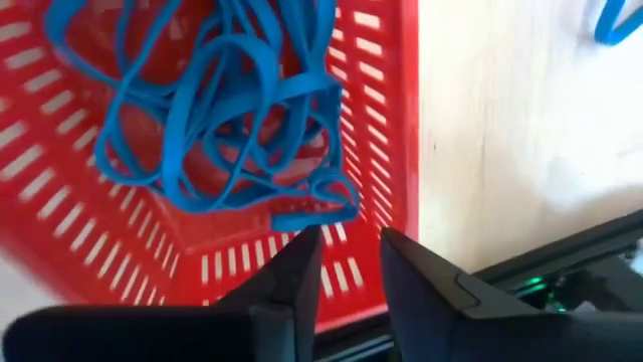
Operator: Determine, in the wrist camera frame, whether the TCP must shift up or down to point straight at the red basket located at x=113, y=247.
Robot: In the picture, down.
